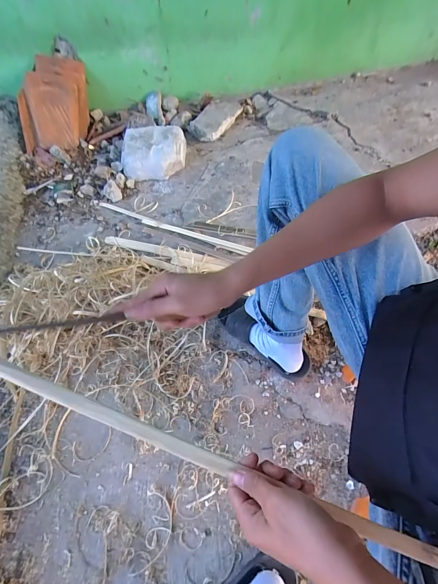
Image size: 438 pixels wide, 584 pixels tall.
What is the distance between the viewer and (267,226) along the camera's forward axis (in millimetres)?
525

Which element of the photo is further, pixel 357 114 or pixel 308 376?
pixel 357 114

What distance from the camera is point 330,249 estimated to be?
391 mm

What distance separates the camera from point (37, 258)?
101.3 cm

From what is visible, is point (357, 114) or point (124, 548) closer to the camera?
point (124, 548)

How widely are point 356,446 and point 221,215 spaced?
841 millimetres

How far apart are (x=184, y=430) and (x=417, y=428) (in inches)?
22.01

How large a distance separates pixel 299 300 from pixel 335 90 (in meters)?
1.151

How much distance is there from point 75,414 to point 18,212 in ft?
2.691

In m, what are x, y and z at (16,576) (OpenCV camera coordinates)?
(-0.412, 0.578, 0.612)

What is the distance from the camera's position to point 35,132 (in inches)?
49.07

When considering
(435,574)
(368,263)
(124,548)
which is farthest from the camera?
(124,548)

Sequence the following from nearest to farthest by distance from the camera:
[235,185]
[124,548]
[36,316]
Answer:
[124,548] < [36,316] < [235,185]

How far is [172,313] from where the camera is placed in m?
0.350

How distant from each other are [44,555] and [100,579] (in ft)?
0.440

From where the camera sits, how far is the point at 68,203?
3.831 feet

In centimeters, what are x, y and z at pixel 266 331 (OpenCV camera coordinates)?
(10.3, 8.5, 65.0)

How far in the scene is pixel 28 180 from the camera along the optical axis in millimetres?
1220

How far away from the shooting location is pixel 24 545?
0.636 m

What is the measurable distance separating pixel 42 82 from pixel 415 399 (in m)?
1.562

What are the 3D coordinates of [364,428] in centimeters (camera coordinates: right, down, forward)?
(16.4, 15.3, 33.9)

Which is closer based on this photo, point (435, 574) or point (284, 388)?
point (435, 574)

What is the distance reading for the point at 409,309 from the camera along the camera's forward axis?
36.6 centimetres
